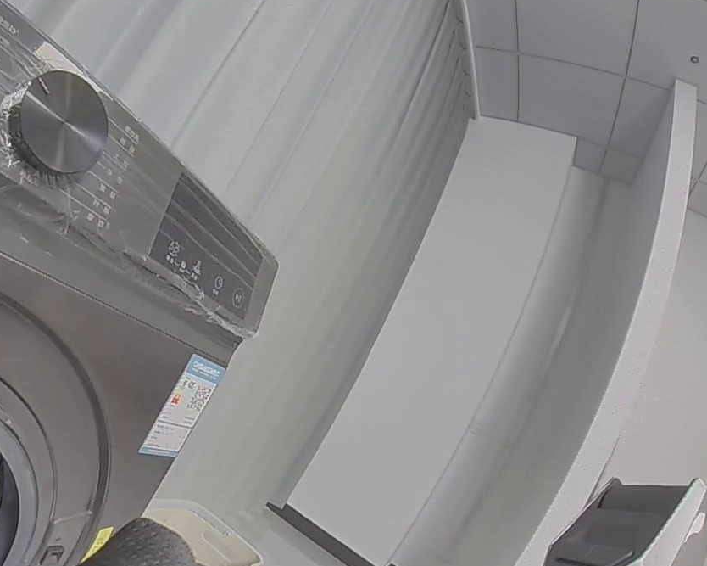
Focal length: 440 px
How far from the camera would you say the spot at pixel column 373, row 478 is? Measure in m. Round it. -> 2.4
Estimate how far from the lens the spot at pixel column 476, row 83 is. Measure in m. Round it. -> 2.9
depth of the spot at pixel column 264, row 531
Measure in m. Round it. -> 2.0
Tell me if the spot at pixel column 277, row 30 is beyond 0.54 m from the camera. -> yes
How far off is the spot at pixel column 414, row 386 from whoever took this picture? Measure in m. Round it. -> 2.6
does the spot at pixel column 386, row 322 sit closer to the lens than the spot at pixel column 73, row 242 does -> no
